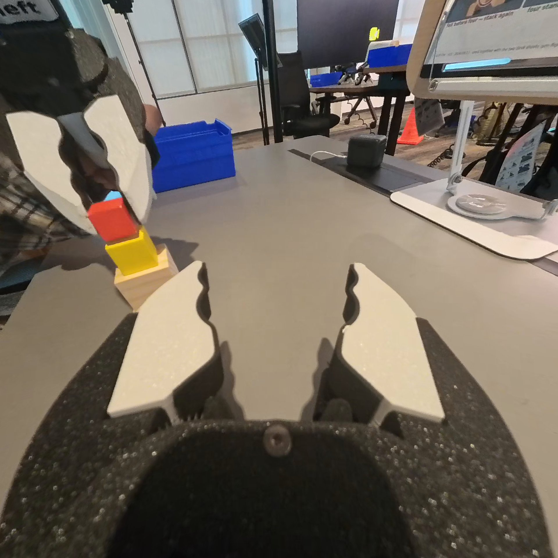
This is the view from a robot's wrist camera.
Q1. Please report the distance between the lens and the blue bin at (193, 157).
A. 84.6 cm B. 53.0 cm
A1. B. 53.0 cm

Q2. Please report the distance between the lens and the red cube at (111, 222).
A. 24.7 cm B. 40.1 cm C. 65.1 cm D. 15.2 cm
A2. D. 15.2 cm

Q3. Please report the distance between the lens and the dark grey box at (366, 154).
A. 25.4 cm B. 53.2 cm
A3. B. 53.2 cm

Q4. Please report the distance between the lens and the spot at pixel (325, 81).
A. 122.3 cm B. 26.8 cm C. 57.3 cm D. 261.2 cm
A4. D. 261.2 cm

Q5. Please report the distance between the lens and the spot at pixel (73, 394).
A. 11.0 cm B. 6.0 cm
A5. B. 6.0 cm

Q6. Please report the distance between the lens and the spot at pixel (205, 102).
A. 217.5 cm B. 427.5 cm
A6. B. 427.5 cm

